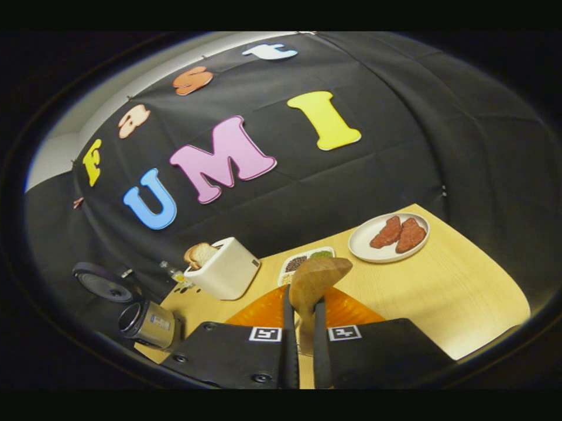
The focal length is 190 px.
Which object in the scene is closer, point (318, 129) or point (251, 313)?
point (251, 313)

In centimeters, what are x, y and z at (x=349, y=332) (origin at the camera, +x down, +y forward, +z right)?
(6.5, 6.4, 3.0)

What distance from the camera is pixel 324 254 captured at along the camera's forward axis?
487 mm

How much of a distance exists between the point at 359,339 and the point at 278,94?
721 mm

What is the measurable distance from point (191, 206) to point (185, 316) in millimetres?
520

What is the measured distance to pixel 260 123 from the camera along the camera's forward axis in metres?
0.589

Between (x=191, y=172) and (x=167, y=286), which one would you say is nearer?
(x=191, y=172)

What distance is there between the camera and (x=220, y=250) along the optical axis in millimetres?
535

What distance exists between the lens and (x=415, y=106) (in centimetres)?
46.1

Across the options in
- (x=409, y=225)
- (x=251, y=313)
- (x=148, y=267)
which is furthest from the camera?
(x=148, y=267)

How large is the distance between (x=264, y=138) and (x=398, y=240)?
1.812 feet

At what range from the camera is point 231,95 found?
21.90 inches

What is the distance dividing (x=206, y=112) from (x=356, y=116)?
0.560 meters

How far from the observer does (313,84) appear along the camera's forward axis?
1.682 feet

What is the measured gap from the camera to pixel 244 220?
734mm

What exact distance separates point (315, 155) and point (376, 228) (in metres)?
0.342

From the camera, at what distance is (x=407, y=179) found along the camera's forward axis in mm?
586

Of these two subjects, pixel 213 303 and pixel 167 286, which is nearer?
pixel 213 303

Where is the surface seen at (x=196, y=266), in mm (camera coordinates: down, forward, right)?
(186, 488, -255)

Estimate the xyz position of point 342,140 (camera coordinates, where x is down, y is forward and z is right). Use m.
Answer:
(-0.280, 0.576, 0.208)

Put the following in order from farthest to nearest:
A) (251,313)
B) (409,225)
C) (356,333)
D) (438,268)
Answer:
1. (409,225)
2. (438,268)
3. (251,313)
4. (356,333)

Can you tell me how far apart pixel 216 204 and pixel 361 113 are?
0.679 meters

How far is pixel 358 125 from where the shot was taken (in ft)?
1.797
